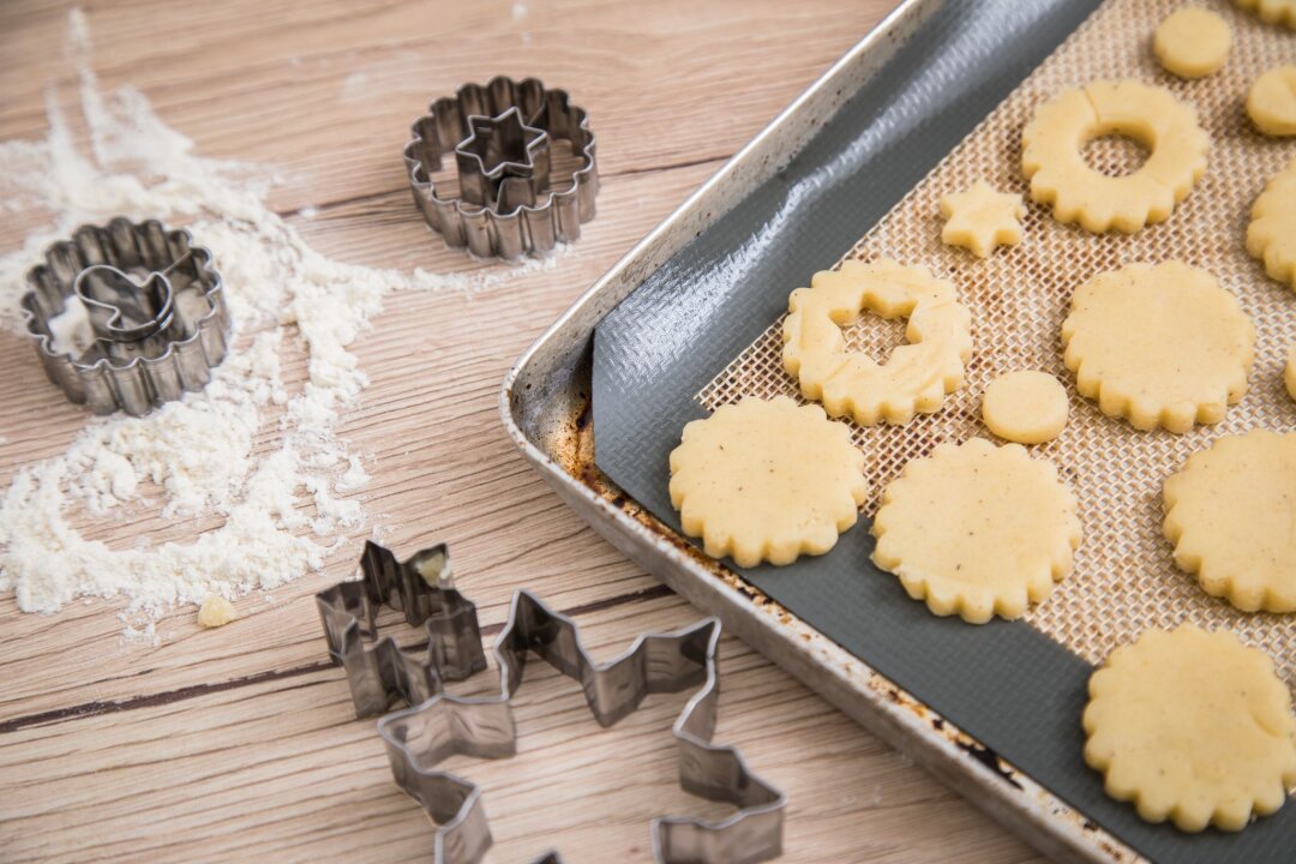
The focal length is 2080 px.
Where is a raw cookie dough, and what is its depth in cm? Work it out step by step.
Pixel: (977, 528)
Opposite edges: (874, 528), (1079, 532)
Apparent size = √((1079 - 874)² + (532 - 528)²) = 205 px
Real size ≈ 4.6 cm
Depth = focal length × real size / apparent size = 2080 × 4.6 / 205 = 46.7 cm
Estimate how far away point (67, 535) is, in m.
0.497
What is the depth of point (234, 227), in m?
0.557
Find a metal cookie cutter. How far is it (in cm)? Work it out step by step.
Pixel: (127, 316)
Opposite edges: (21, 304), (228, 327)
Apparent size = √((228 - 21)² + (327 - 304)²) = 208 px
Real size ≈ 5.3 cm
Depth = focal length × real size / apparent size = 2080 × 5.3 / 208 = 53.0 cm
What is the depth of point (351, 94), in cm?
58.7
